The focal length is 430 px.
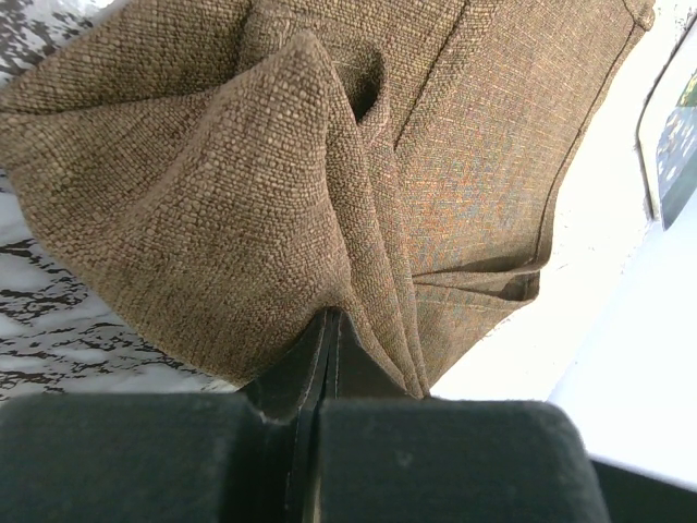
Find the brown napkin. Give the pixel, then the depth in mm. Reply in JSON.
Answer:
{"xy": [273, 185], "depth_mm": 88}

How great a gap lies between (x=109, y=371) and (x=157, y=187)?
5.5 cm

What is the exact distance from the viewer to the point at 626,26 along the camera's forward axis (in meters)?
0.22

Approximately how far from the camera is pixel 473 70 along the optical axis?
0.489ft

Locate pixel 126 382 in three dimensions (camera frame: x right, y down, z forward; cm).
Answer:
(-6.1, 3.1, 11.5)

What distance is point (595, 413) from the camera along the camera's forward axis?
0.74m

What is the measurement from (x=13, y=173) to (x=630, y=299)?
2.669 ft

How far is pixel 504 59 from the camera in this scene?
16.1 centimetres

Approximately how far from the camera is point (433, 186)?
168mm

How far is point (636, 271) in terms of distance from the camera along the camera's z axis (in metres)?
0.69

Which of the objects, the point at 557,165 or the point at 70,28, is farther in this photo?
the point at 557,165

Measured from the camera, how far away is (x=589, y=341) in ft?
2.42

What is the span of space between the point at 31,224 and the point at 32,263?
0.01 m

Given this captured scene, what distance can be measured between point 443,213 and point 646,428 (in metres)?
0.74

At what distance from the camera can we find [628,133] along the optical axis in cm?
32.7

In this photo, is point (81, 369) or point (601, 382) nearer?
point (81, 369)

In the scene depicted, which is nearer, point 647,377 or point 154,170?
point 154,170

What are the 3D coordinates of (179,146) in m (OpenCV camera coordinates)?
(-0.035, -0.024, 0.086)
